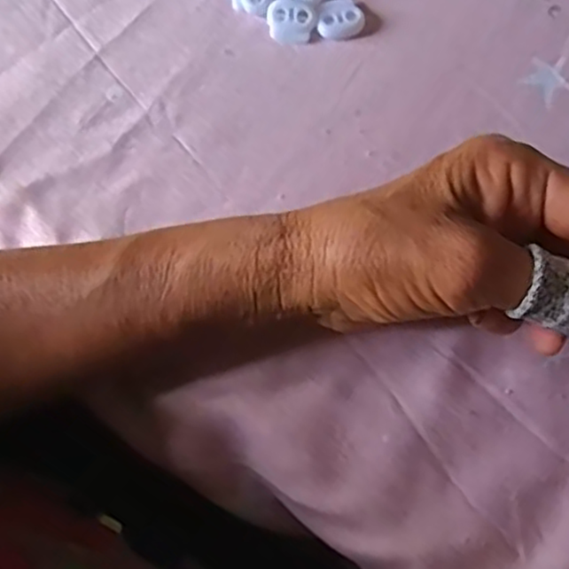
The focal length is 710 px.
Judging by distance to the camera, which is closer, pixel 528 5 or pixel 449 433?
pixel 449 433

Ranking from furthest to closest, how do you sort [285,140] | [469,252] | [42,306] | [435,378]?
[285,140], [435,378], [42,306], [469,252]

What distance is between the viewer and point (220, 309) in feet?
0.844

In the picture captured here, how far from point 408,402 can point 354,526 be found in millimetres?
54

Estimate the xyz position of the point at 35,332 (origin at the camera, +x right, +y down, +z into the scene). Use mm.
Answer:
(-86, 17, 260)

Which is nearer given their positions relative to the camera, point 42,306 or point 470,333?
point 42,306

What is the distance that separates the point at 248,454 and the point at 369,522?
56 millimetres

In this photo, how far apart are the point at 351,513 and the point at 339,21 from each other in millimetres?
218

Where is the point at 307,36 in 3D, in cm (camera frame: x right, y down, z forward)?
(1.1, -11.4, 33.0)

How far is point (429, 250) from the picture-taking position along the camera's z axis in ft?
0.737

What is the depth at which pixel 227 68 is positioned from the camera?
0.329m

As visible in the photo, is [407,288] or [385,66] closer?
[407,288]

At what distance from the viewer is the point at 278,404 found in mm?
289

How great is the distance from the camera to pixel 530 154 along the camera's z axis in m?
0.238

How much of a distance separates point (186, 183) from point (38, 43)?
97mm

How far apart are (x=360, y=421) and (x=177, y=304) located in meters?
0.090

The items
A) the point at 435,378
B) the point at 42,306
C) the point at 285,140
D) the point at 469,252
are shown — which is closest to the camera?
the point at 469,252

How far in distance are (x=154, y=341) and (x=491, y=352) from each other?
137mm

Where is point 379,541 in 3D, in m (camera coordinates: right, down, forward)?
(0.038, 0.103, 0.279)

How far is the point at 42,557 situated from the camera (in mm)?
261

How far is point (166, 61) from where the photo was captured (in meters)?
0.332

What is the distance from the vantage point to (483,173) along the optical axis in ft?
0.779

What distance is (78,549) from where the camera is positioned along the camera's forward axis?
10.62 inches
